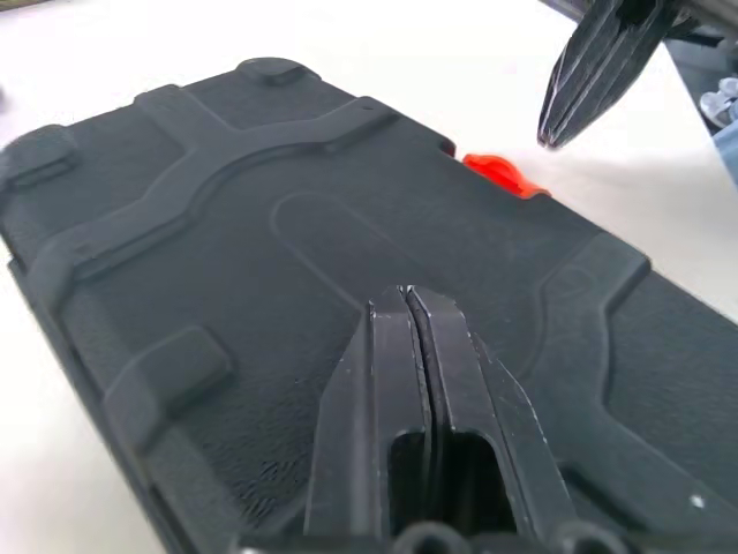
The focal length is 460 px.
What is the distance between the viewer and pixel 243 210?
134 mm

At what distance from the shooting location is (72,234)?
0.12 meters

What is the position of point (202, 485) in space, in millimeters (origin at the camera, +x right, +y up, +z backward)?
(-32, -40, -87)

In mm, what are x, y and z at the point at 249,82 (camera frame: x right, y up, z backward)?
(-47, 78, -179)

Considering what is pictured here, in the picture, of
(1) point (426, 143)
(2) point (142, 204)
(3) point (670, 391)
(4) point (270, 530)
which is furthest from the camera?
(1) point (426, 143)

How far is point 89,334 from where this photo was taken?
0.360 feet

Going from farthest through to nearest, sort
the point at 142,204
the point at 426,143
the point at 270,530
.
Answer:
the point at 426,143
the point at 142,204
the point at 270,530

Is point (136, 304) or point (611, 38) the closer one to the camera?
point (136, 304)

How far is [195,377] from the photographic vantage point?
0.325ft

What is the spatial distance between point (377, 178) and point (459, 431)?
106 mm

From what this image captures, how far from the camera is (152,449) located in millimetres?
92

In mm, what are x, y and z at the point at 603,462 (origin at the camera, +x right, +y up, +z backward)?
(49, -38, -94)

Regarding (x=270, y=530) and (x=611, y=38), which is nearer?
(x=270, y=530)

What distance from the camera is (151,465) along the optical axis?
9.1 centimetres

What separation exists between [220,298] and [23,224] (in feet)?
0.23

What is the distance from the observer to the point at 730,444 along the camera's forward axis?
10.1 centimetres

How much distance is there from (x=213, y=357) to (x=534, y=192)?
11.3 cm

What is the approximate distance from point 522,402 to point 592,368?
5.6 centimetres

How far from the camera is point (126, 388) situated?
0.10 m

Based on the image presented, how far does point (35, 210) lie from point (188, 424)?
0.09 metres

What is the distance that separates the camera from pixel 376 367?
6.4 cm

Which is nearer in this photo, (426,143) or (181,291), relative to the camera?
(181,291)
